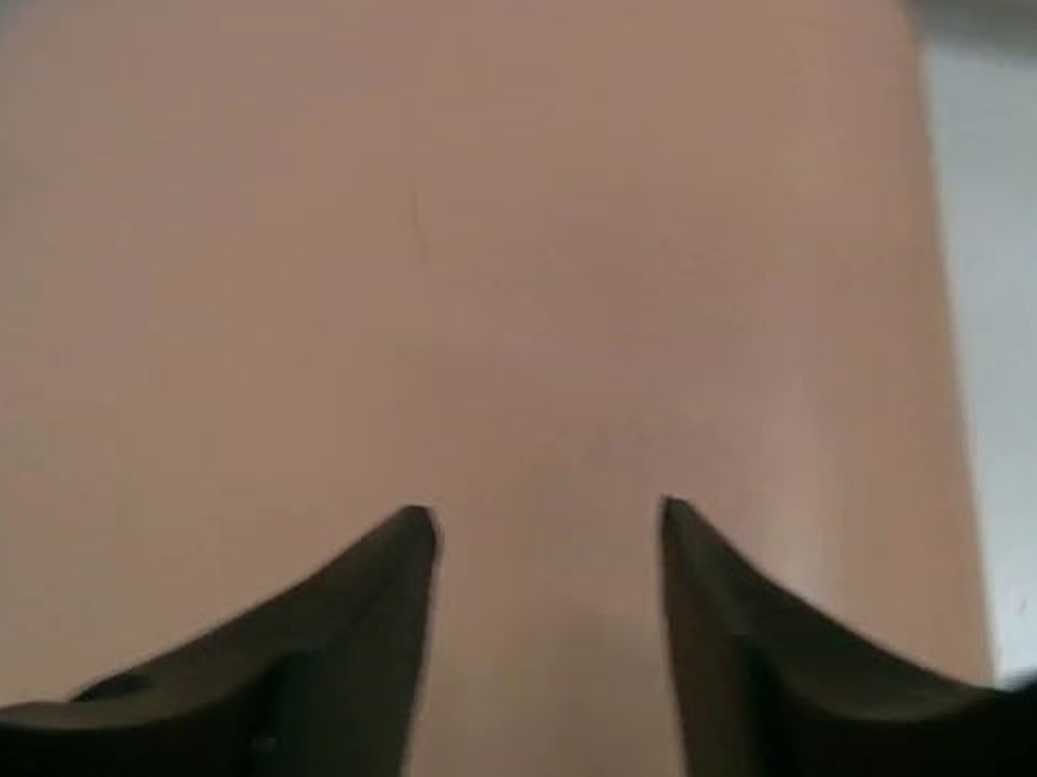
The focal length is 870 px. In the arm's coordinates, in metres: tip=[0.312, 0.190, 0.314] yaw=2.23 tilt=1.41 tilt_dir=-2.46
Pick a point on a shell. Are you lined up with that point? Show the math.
Shell: pixel (439, 161)
Going straight down, the gripper lands at: (594, 614)
Error right in the image: about -0.042 m
Error up in the image: about 0.136 m
Image right, in the arm's axes = (cos(yaw), sin(yaw)) = (cos(2.23), sin(2.23)) = (-0.612, 0.790)
Image up, in the arm's axes = (-sin(yaw), cos(yaw)) = (-0.790, -0.612)
Move = error right * image right + error up * image up = -0.042 * (-0.612, 0.790) + 0.136 * (-0.790, -0.612) = (-0.082, -0.116) m
Goal = tip + move = (0.312, 0.190) + (-0.082, -0.116) = (0.230, 0.074) m
Length of the move = sqrt((-0.082)^2 + (-0.116)^2) = 0.142 m
Lined up (within 0.02 m)? 0.142 >= 0.02, so no
